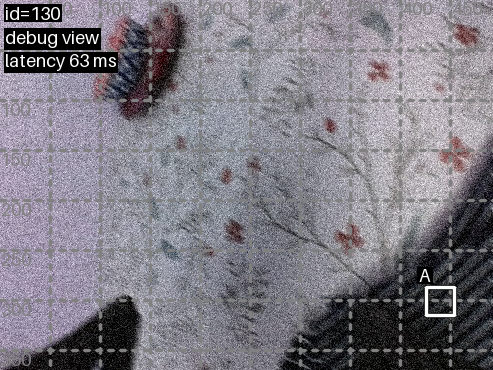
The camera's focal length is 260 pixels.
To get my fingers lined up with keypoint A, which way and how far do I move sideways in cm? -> 7.4 to the right
